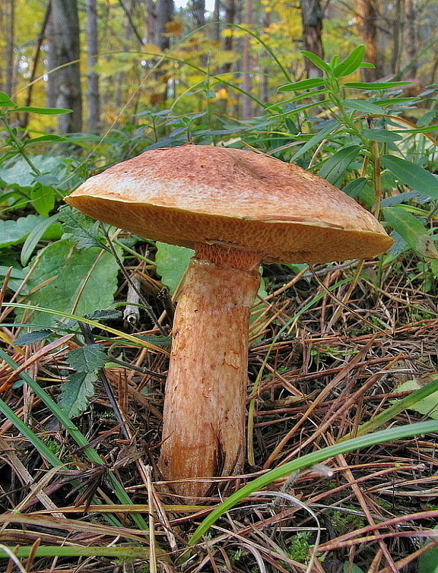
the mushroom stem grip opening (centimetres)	2.7
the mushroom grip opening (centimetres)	11.1
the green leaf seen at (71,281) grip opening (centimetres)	5.1
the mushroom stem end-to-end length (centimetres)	8.8
